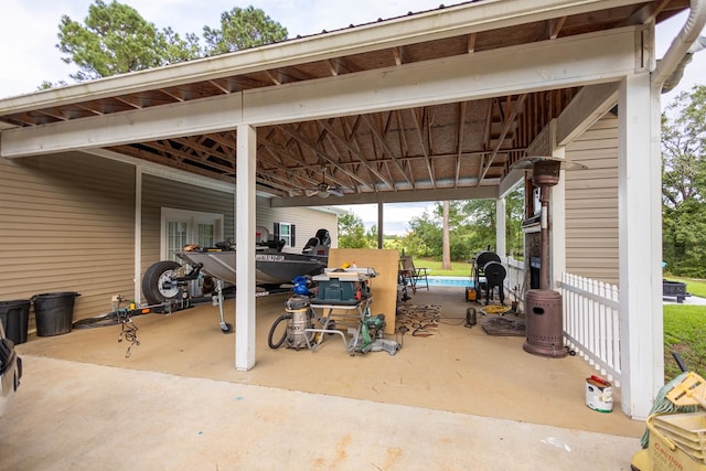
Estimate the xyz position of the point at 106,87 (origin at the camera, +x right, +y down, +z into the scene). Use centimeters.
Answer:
(-254, -152, 323)

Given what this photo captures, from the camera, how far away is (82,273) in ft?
18.0

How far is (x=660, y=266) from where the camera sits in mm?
2342

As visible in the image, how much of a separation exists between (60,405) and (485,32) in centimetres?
476

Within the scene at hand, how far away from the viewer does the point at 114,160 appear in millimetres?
6117

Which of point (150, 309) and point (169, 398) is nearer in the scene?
point (169, 398)

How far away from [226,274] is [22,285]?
302 centimetres

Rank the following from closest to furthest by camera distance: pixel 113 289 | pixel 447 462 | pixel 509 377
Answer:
pixel 447 462
pixel 509 377
pixel 113 289

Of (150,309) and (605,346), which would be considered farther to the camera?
(150,309)

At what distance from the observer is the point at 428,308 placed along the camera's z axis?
6695 millimetres

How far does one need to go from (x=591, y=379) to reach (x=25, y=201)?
7.55 metres

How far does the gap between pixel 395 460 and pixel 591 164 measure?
16.0 ft

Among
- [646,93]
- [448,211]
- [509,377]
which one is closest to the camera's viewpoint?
[646,93]

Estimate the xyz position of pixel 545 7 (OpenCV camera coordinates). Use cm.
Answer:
(131, -156, 213)

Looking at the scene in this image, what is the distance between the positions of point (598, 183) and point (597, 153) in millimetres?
458

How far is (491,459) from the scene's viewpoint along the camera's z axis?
1938 millimetres

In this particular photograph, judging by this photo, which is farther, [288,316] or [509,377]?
[288,316]

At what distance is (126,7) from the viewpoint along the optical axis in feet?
45.2

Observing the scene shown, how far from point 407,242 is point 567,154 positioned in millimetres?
21330

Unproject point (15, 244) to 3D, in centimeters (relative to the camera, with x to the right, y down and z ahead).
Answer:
(-502, 13, 467)

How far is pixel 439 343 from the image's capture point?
13.9 ft

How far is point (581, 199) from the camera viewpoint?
15.1 ft

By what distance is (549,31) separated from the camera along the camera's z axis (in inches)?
98.2
